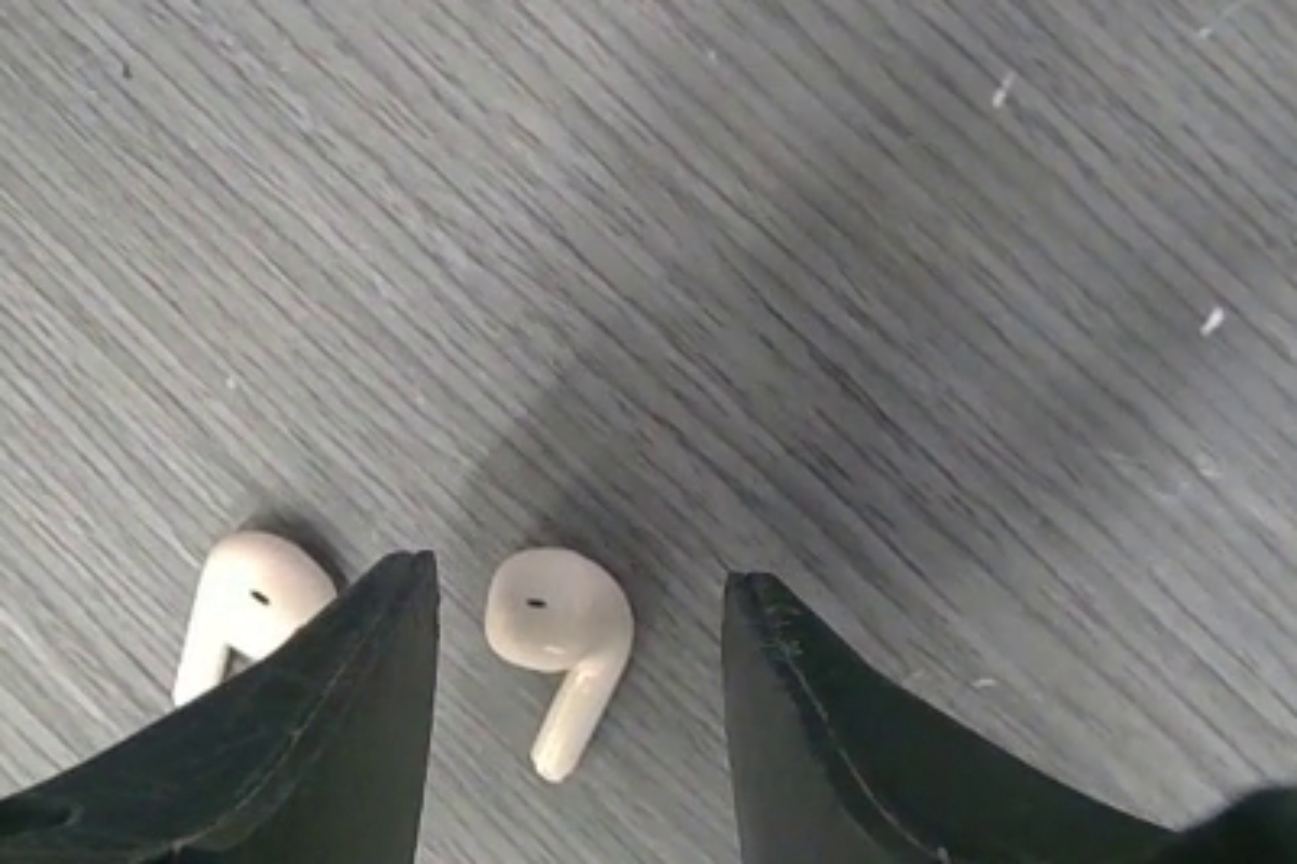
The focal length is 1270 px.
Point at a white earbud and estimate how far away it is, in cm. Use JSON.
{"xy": [561, 616], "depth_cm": 15.7}
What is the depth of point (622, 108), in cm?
15.0
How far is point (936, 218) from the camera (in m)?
0.144
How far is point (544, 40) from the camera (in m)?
0.150
